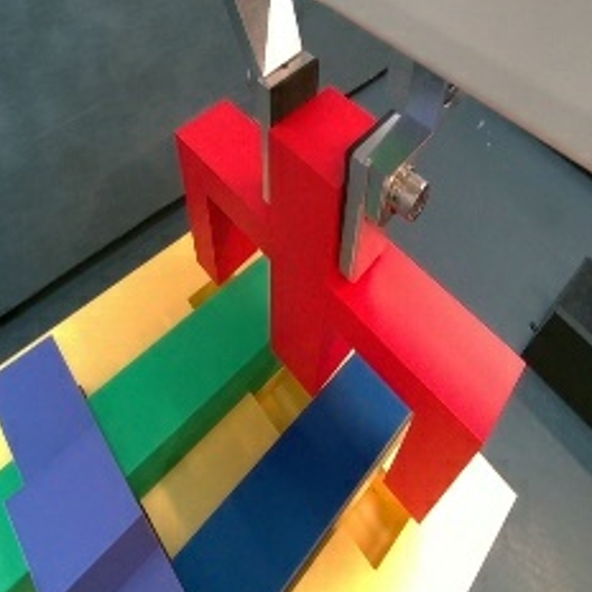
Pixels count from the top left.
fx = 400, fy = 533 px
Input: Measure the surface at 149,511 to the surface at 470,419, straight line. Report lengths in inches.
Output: 6.0 inches.
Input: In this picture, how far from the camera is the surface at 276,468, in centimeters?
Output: 18.3 centimeters.
